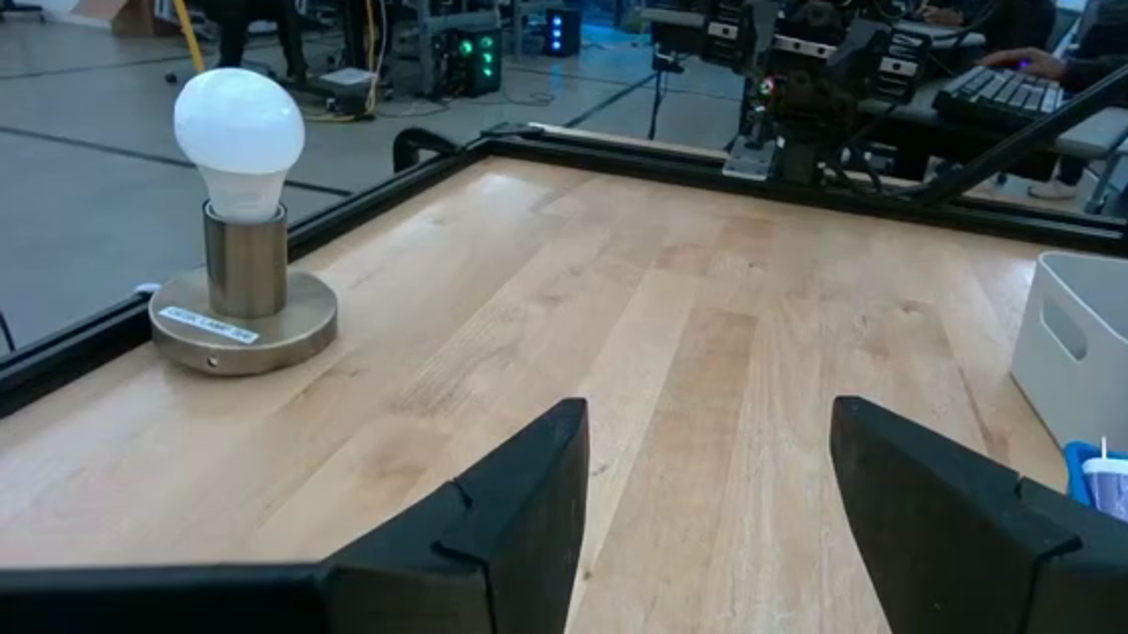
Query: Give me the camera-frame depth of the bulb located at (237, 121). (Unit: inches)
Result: 13 in.
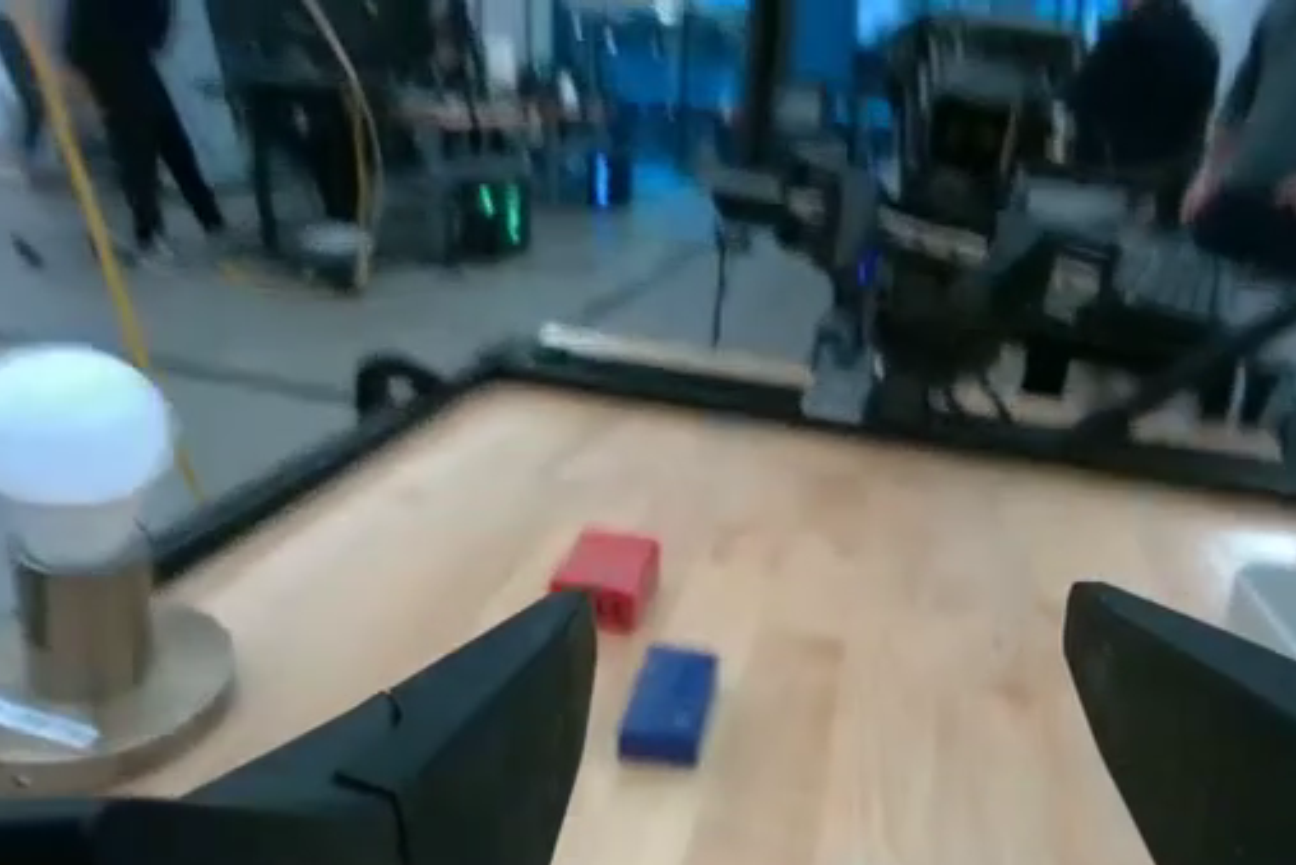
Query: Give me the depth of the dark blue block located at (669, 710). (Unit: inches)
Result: 14 in.
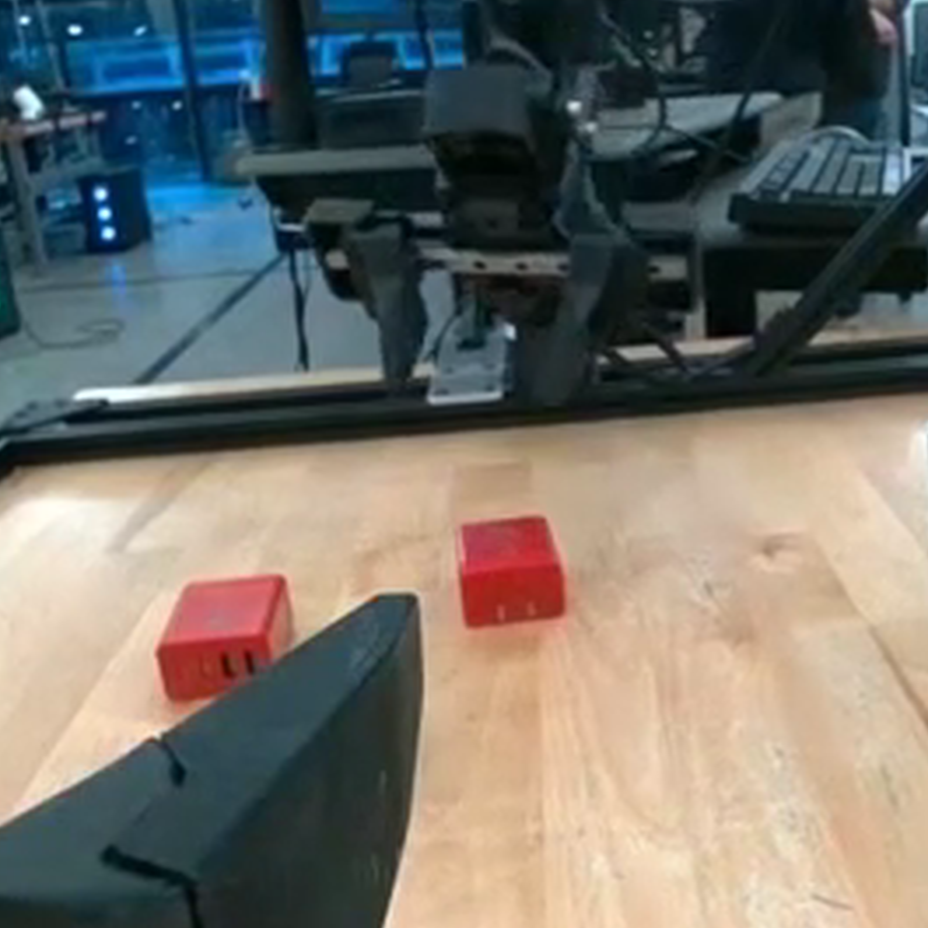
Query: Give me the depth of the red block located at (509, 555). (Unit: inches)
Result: 20 in.
